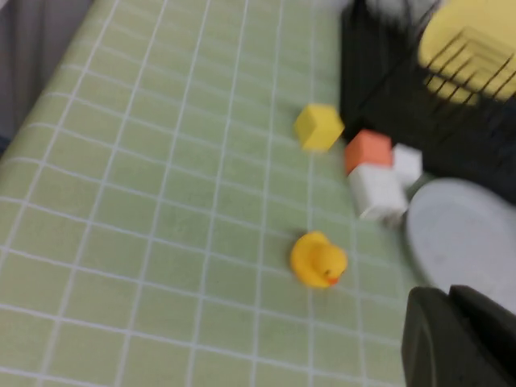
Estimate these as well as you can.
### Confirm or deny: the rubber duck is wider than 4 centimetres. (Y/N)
Y

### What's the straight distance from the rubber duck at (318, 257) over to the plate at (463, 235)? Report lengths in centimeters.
22.2 centimetres

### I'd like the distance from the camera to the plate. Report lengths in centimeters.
54.8 centimetres

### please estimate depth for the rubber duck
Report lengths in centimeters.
41.7 centimetres

